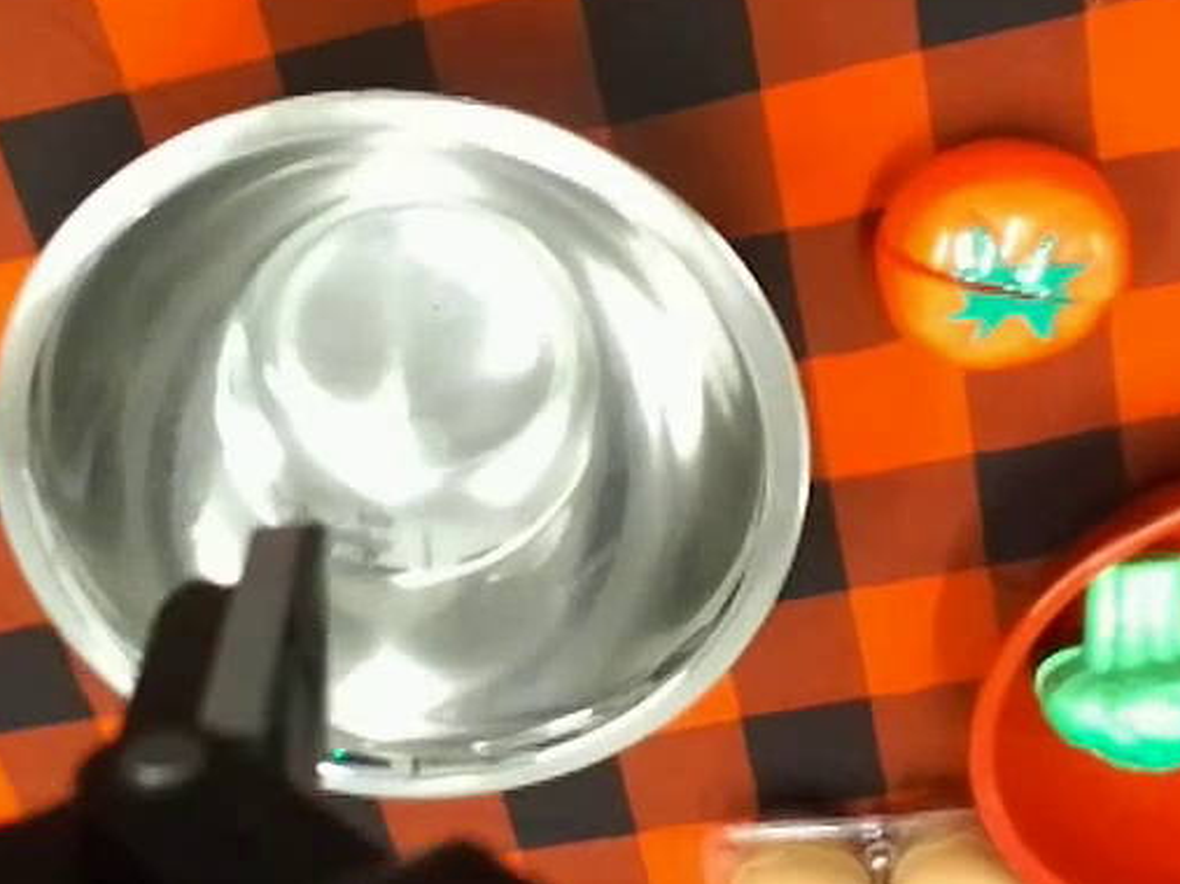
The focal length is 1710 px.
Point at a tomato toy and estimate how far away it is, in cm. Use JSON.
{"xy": [1006, 222], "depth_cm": 43.3}
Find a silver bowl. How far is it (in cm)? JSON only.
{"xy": [383, 320], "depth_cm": 48.0}
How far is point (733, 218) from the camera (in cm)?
46.7
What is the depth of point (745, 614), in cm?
42.1
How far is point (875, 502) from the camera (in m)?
0.503
